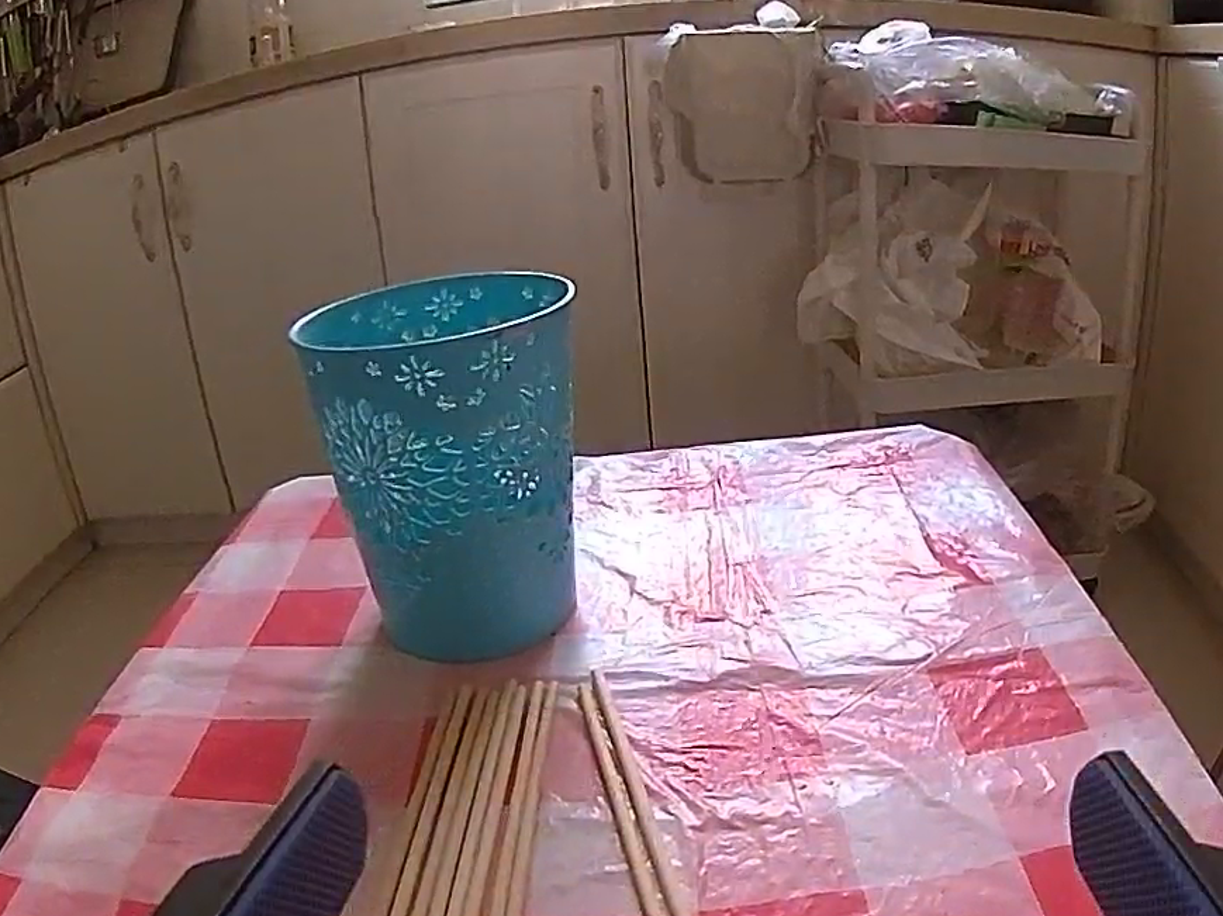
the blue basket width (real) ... 11 cm
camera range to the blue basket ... 32 cm
